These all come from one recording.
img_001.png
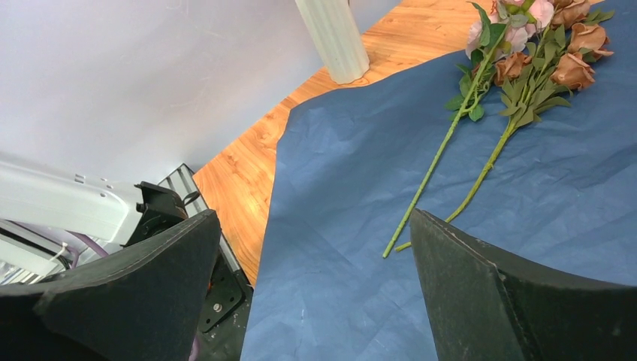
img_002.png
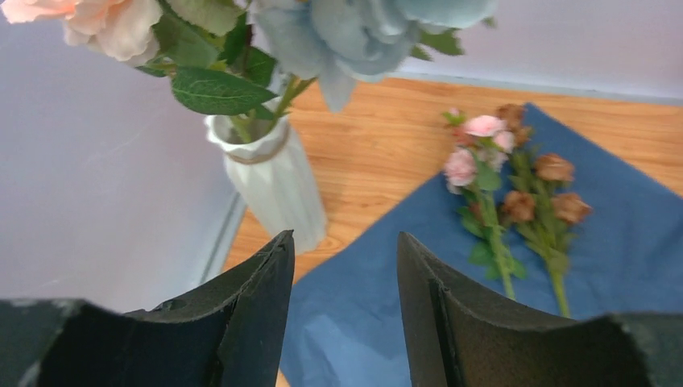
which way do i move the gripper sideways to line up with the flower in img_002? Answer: Right
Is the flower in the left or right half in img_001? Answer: Right
